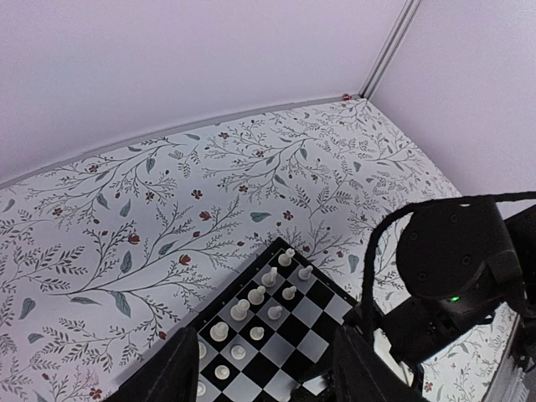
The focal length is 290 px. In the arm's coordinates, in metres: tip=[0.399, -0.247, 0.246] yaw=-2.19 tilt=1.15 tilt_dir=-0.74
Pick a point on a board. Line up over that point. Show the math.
Board: pixel (295, 341)
Going straight down, the gripper lands at: (210, 374)
Offset right in the picture ≈ 0.097 m
Offset up in the picture ≈ 0.045 m
Picture right, in the arm's axes = (cos(yaw), sin(yaw)) = (cos(-2.19), sin(-2.19)) = (-0.580, -0.814)
Picture up, in the arm's axes = (-sin(yaw), cos(yaw)) = (0.814, -0.580)
Move = offset right · picture right + offset up · picture up = 0.097 · (-0.580, -0.814) + 0.045 · (0.814, -0.580) = (-0.020, -0.105) m
Goal = tip + move = (0.399, -0.247) + (-0.020, -0.105) = (0.379, -0.352) m
Distance to move = √((-0.020)² + (-0.105)²) = 0.107 m
Lined up already (within 0.02 m)? 0.107 ≥ 0.02, so no
